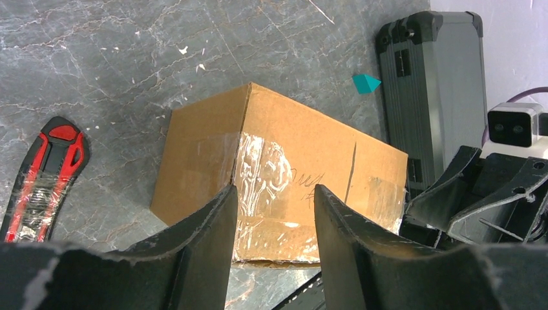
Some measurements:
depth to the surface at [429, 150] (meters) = 0.470
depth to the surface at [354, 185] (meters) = 0.232
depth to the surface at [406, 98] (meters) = 0.480
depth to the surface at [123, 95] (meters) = 0.269
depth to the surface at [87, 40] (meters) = 0.251
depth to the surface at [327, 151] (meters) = 0.213
